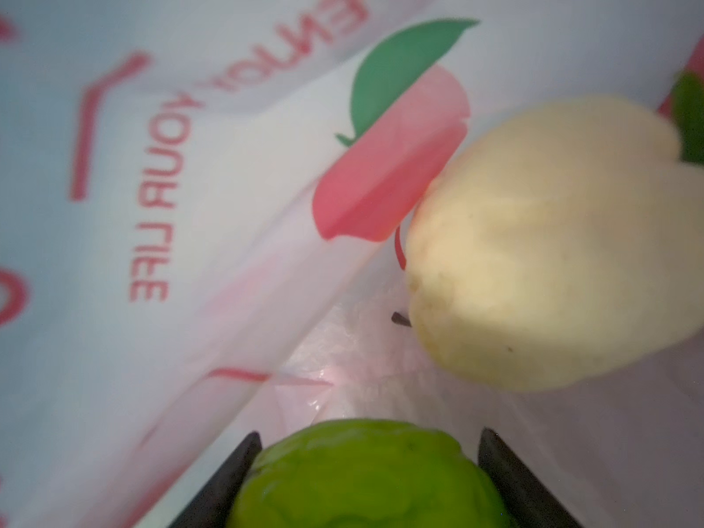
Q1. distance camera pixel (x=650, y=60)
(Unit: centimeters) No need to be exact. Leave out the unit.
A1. 10

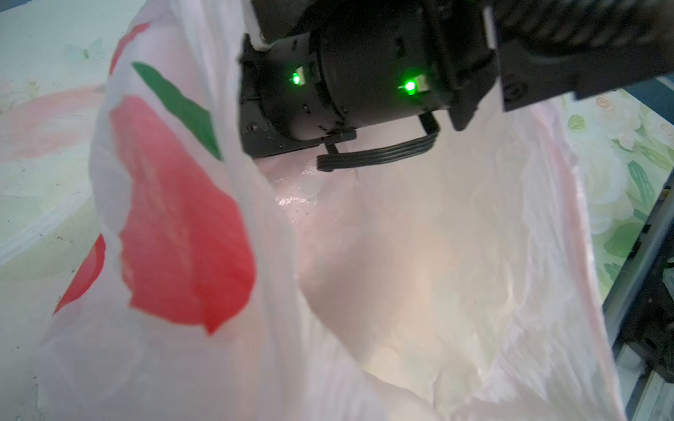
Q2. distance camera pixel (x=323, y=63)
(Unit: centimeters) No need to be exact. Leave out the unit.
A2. 10

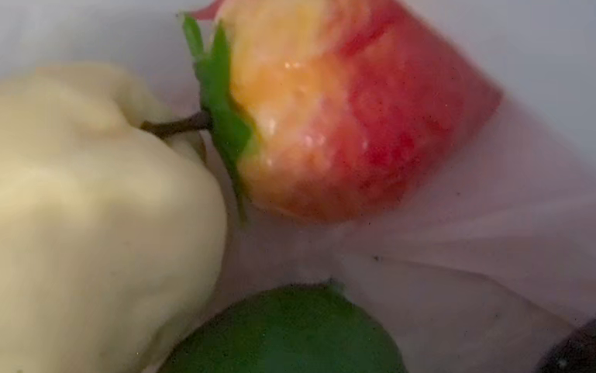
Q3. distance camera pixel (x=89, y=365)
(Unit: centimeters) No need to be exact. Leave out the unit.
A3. 9

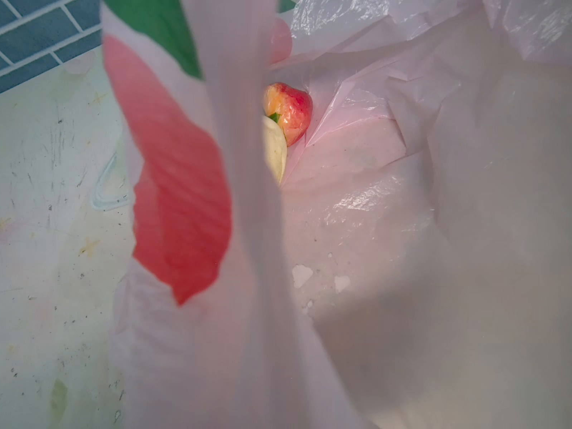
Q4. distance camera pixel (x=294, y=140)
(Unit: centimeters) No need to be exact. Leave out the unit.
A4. 24

